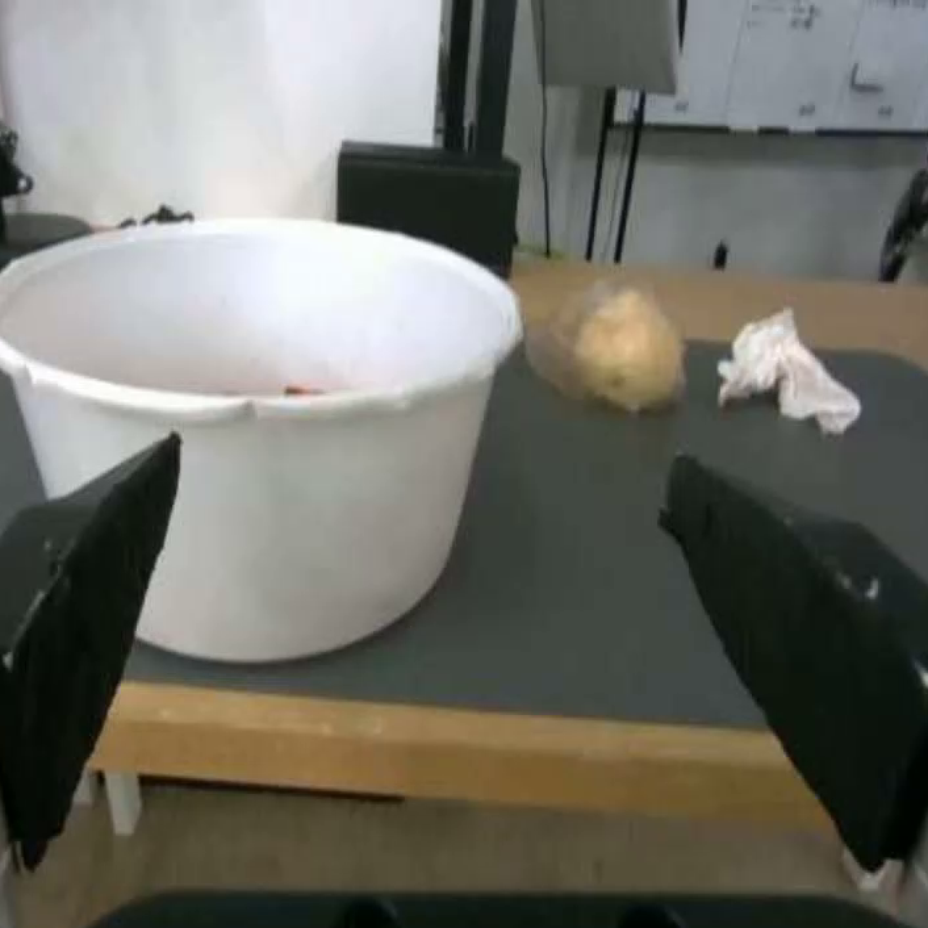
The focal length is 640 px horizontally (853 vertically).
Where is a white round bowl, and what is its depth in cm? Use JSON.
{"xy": [262, 419], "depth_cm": 19.6}
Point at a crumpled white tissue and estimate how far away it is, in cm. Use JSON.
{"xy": [784, 370], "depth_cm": 46.2}
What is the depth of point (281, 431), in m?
0.199
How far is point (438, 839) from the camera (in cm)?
112.8
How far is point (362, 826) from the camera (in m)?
1.137
